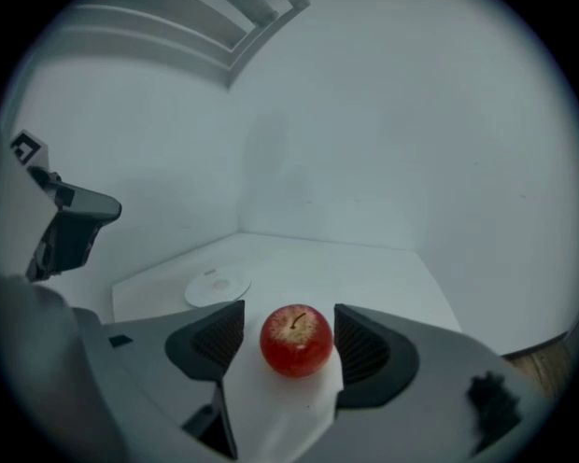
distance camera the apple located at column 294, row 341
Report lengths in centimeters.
11.3 centimeters
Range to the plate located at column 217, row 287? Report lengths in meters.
0.281 meters
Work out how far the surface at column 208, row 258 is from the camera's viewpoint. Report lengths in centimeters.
44.1 centimeters
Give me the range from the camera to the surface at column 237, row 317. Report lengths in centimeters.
8.1 centimeters
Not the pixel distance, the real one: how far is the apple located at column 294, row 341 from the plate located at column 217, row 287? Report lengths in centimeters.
23.7 centimeters
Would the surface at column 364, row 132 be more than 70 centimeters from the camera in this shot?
No
